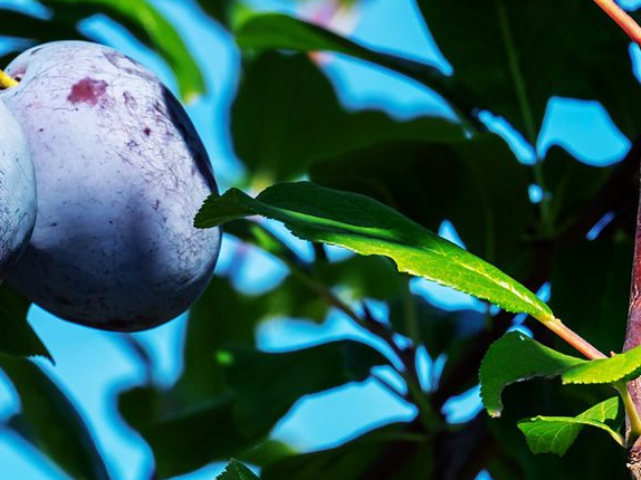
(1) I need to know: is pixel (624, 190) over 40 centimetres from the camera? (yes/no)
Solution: Yes
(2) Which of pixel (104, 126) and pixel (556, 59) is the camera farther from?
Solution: pixel (556, 59)
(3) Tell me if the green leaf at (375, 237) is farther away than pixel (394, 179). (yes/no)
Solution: No
